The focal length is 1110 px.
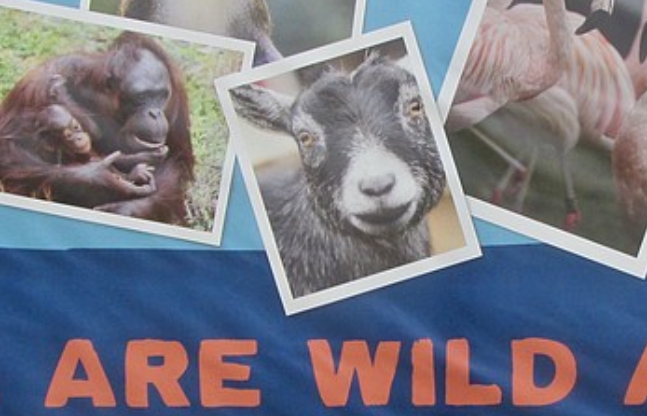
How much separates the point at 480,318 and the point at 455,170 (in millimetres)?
352

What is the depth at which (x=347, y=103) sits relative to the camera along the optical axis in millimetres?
2614

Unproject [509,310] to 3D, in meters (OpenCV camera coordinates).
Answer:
(0.44, 0.24, 2.60)

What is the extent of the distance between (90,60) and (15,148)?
271mm

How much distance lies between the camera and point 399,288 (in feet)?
8.59

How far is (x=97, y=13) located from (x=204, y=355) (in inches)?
32.9

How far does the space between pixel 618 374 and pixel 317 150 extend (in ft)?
2.92

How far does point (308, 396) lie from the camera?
8.68 ft

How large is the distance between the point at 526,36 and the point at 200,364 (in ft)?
3.57

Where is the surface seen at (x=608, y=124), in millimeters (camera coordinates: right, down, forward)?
(675, -199, 2586)

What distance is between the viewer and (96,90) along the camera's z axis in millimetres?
2658

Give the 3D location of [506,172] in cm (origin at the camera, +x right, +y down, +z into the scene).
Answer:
(43, -8, 259)

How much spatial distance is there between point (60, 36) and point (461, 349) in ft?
3.91

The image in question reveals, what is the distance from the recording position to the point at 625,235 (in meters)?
2.59

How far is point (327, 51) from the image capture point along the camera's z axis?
8.55 feet

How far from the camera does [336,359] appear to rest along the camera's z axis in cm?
264

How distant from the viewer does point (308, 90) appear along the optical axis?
2616 mm

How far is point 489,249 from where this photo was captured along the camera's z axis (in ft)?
8.51
